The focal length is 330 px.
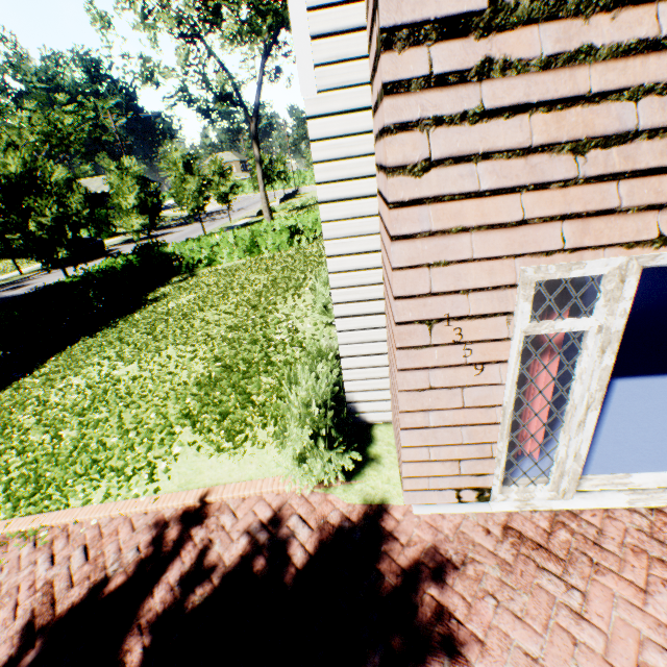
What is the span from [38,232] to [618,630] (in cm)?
1914

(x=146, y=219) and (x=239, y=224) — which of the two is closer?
(x=146, y=219)

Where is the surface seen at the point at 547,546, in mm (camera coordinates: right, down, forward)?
(1914, 1905, 2980)

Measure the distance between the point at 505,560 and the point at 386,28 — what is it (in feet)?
12.9

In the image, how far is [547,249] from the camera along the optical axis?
2.05 meters

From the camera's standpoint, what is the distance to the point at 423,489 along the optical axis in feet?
10.2

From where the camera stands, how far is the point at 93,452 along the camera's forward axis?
17.9 feet

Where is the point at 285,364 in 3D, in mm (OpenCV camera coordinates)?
(-820, 520, 5641)

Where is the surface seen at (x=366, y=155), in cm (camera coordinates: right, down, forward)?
(28, -153, 288)

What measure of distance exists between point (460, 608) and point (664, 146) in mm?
3428

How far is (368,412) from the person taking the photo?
4.18 metres

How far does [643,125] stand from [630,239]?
60 cm

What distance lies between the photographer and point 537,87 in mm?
1684

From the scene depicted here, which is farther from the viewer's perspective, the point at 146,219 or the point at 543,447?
the point at 146,219

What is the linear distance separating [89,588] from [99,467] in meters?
2.00

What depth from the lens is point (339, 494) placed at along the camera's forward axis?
3.80 metres

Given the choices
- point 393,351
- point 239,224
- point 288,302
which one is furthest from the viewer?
point 239,224

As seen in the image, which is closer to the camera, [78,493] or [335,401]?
[335,401]

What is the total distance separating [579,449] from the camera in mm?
2758

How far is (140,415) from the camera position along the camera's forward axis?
618cm

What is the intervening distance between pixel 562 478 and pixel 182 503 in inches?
162

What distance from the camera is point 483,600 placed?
8.91ft

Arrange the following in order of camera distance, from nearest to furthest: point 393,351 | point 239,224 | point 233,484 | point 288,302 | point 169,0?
point 393,351 → point 233,484 → point 288,302 → point 169,0 → point 239,224
